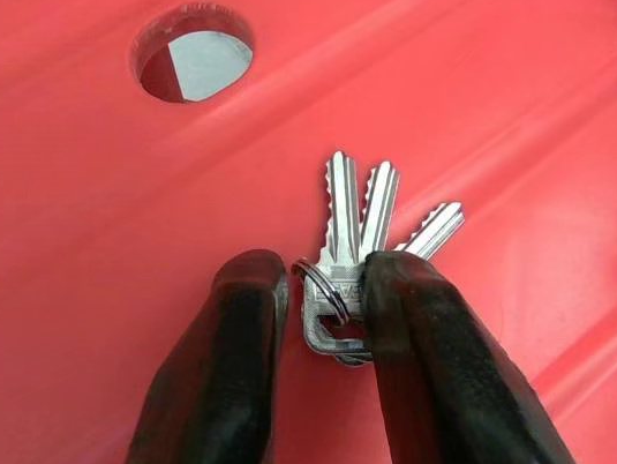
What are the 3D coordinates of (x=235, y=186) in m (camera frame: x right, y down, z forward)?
(-0.018, -0.011, 0.114)

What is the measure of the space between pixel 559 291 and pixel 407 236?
3.9 cm

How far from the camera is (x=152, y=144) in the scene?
11.4 centimetres

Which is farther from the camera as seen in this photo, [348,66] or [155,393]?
[348,66]

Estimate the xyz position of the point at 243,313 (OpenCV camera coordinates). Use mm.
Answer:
(-10, 12, 68)

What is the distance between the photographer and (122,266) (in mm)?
107

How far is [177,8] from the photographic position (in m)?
0.125

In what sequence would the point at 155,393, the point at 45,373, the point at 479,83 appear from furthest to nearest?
the point at 479,83 > the point at 45,373 > the point at 155,393

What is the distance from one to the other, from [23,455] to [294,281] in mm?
67

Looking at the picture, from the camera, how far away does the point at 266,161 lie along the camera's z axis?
11.7 centimetres

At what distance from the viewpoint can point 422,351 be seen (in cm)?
6.5

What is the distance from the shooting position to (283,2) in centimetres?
12.6

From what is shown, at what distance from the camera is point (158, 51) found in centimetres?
12.2

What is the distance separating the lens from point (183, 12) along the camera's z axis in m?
0.125

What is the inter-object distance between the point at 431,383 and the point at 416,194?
6.2 cm

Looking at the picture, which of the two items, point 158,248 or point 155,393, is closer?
point 155,393

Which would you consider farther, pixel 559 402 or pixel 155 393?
pixel 559 402

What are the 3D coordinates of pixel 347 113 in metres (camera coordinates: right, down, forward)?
(0.010, -0.030, 0.118)

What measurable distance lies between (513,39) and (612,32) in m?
0.029

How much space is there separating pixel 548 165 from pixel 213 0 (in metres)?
0.097

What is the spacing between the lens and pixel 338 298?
0.104m

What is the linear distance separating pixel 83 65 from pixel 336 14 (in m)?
0.066

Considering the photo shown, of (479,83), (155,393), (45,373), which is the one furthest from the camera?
(479,83)
